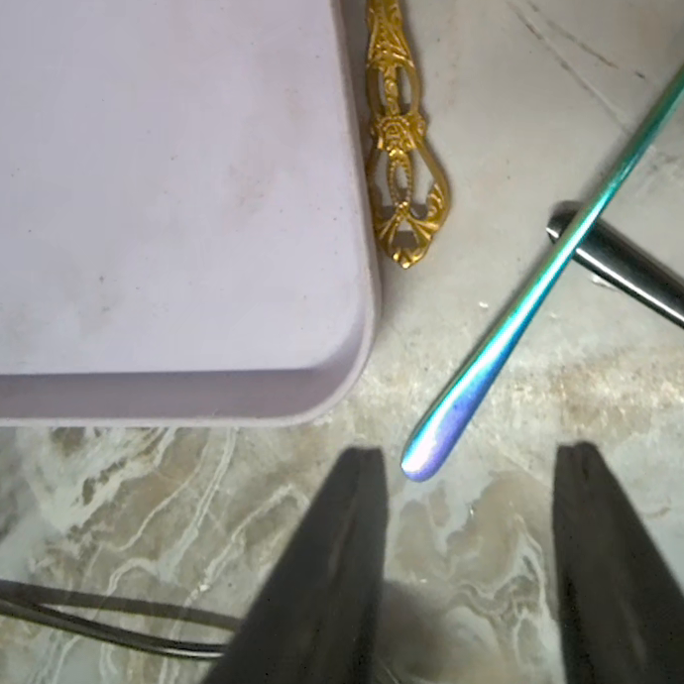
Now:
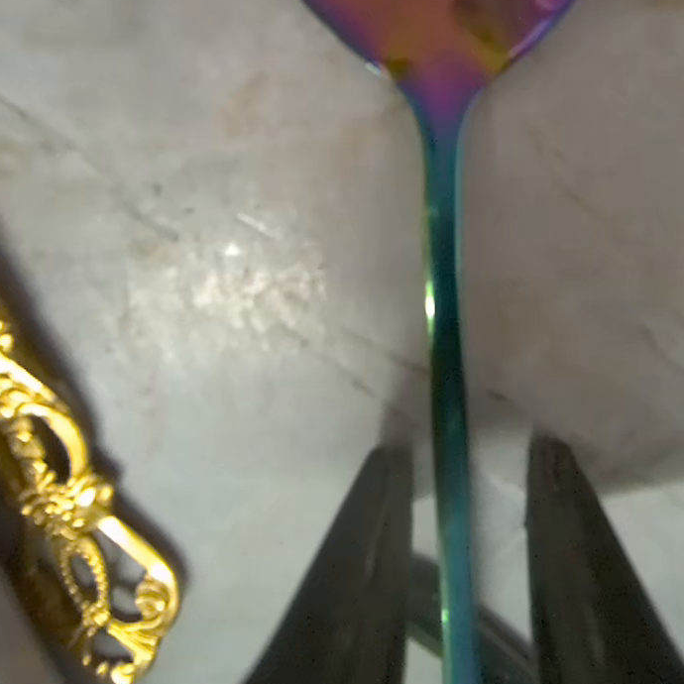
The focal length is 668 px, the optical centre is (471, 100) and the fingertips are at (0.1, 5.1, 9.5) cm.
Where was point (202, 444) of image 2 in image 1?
[475, 103]
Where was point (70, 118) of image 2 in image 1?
out of view
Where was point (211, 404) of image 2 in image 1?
[484, 78]
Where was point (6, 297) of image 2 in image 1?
[396, 6]
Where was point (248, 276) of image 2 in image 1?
out of view
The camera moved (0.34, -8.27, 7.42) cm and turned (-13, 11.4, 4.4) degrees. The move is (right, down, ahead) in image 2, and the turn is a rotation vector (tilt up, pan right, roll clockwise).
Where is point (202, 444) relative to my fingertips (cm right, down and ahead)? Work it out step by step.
In image 1: (475, 103)
Lens distortion: small
With the camera's turn undone = (475, 103) rotated by (13, -11.4, -4.4) degrees = (333, -48)
Shift in y = -48 - 444 = -492 px
Pixels from centre = -48 - 100 = -148 px
Depth = (focal length * move down - pixels from centre * move ahead) / shift = (668 * (-8.27) - (-148) * 7.42) / (-492) = (-5524.36 - (-1098.16)) / (-492) = -4426.2 / (-492) = 9.0 cm
Right of the camera ~ -3.6 cm
Down from the camera ~ 4.3 cm
From the fingertips = (right, down, depth) - fingertips = (-3.6, 4.3, 9.0) - (0.1, 5.1, 9.5) = (-3.7, -0.8, -0.5) cm
Between the fingers? maybe
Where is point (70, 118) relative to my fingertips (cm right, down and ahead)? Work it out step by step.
In image 1: out of view, so can't triangulate
Depth ~ 7.8 cm
Right of the camera = (x - centre x) * depth / focal length = (70 - 471) * 7.8 / 668 = -4.7 cm
Down from the camera = (y - centre y) * depth / focal length = (118 - 100) * 7.8 / 668 = 0.2 cm
From the fingertips = (right, down, depth) - fingertips = (-4.7, 0.2, 7.8) - (0.1, 5.1, 9.5) = (-4.8, -4.9, -1.7) cm
Between the fingers? no
